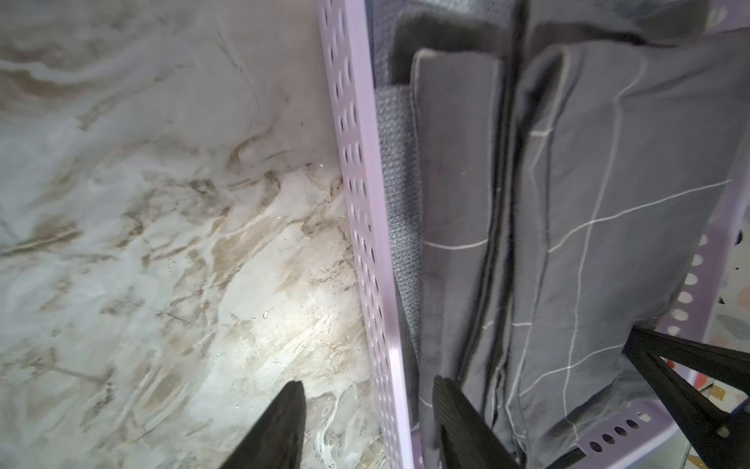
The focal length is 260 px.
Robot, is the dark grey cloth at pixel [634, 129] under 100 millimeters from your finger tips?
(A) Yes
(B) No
(B) No
